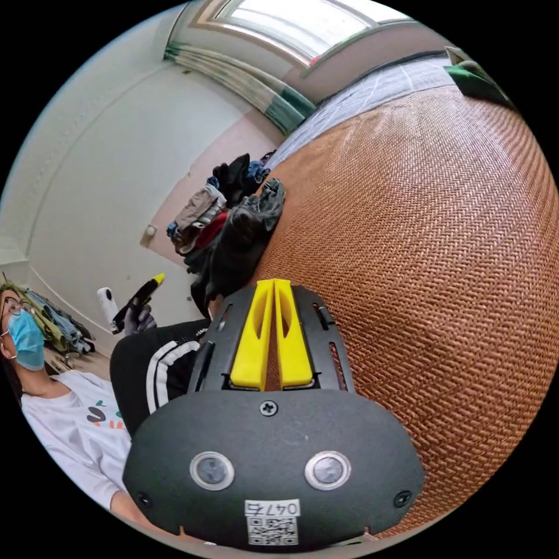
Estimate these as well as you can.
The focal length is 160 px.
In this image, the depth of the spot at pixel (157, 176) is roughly 1.13 m.
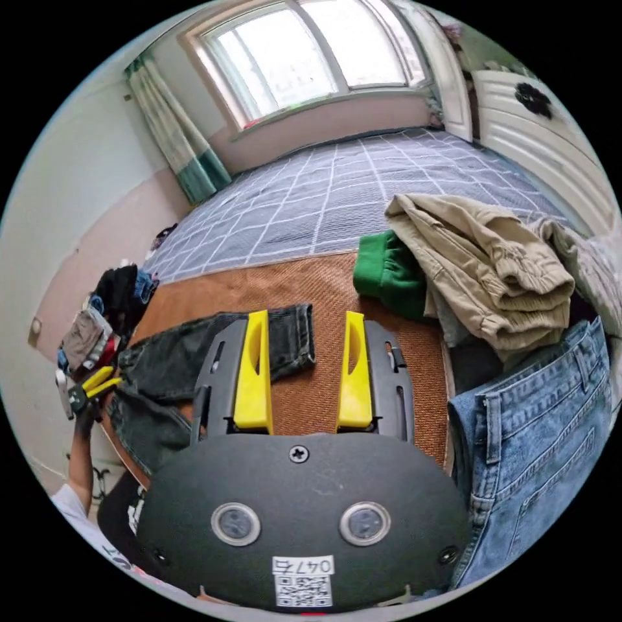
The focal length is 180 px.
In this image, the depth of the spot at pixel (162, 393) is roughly 0.31 m.
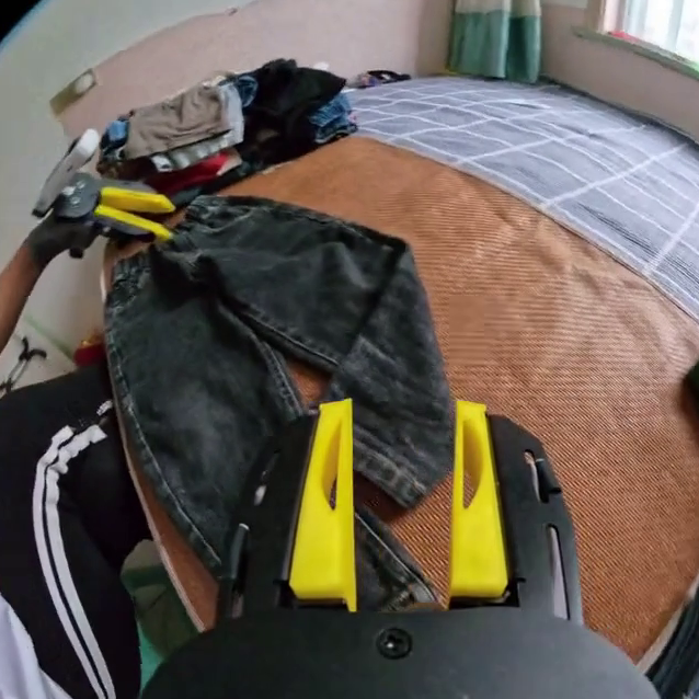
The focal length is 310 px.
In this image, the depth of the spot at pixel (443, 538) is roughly 0.20 m.
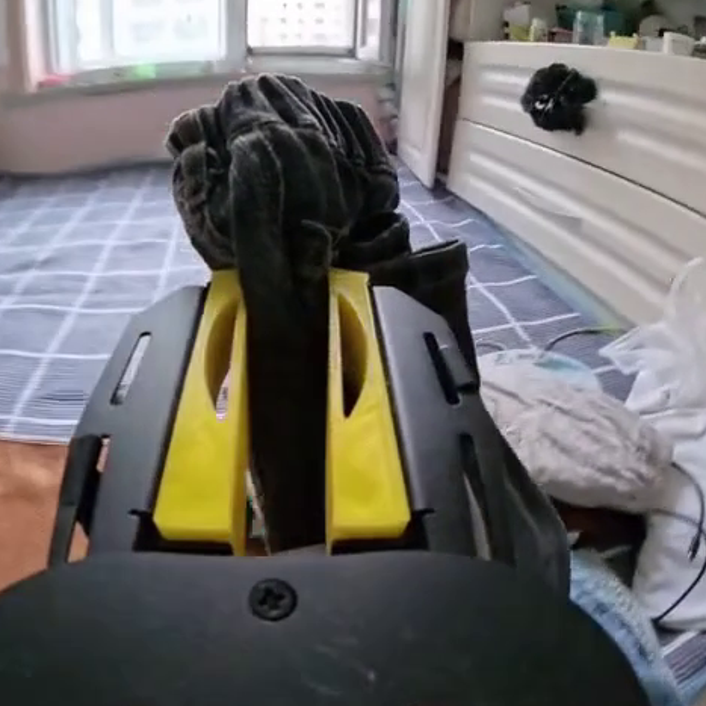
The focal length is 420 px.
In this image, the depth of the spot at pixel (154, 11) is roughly 1.46 m.
